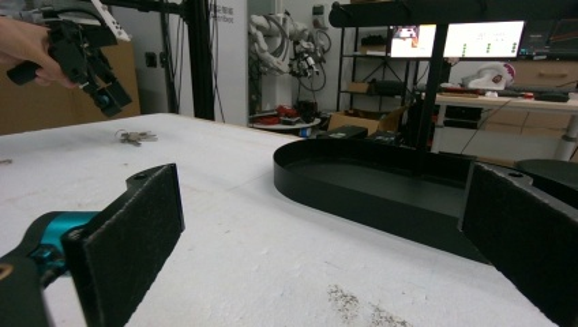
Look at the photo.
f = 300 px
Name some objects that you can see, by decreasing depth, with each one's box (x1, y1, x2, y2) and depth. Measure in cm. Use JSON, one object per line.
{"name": "cardboard box", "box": [359, 45, 387, 56], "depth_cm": 306.4}
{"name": "black metal shelf", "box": [337, 27, 420, 112], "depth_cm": 298.6}
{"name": "cardboard box", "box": [348, 82, 369, 94], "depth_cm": 297.2}
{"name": "white desk", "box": [249, 119, 320, 138], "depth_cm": 295.7}
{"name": "cardboard box", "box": [327, 112, 379, 135], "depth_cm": 263.0}
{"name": "computer monitor", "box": [518, 19, 578, 60], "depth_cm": 170.1}
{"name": "cardboard box", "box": [0, 42, 140, 135], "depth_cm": 165.5}
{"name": "computer monitor", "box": [390, 25, 435, 59], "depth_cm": 154.2}
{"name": "white desk", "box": [432, 95, 578, 161], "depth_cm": 141.1}
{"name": "computer monitor", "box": [444, 20, 525, 59], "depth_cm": 138.0}
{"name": "bunch of keys", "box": [119, 131, 157, 146], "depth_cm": 49.7}
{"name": "black oval tray", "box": [274, 139, 487, 262], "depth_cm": 31.4}
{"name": "white desk", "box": [0, 114, 553, 327], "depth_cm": 21.5}

